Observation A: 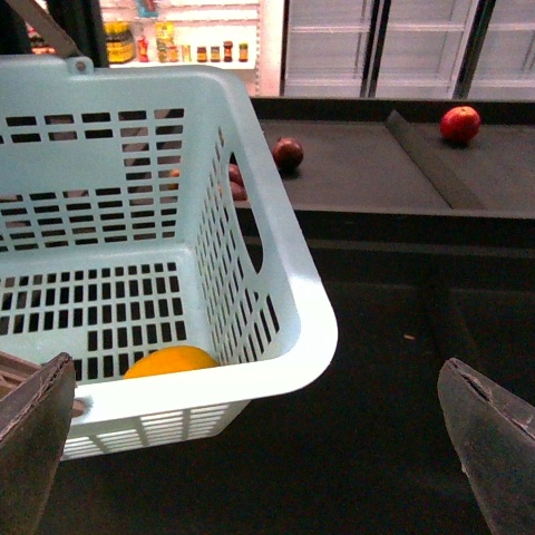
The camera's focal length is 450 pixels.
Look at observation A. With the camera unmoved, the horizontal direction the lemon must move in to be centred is right.
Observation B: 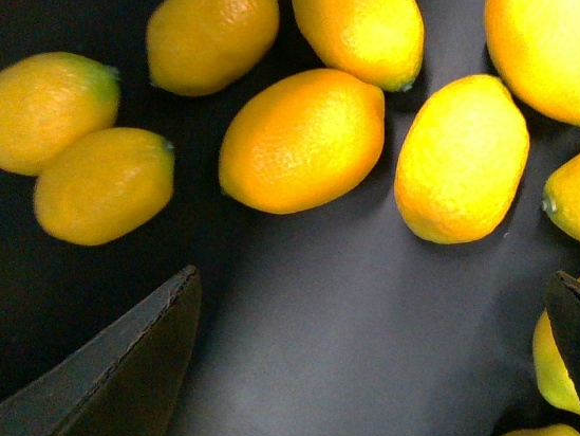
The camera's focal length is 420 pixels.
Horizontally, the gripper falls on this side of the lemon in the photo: left
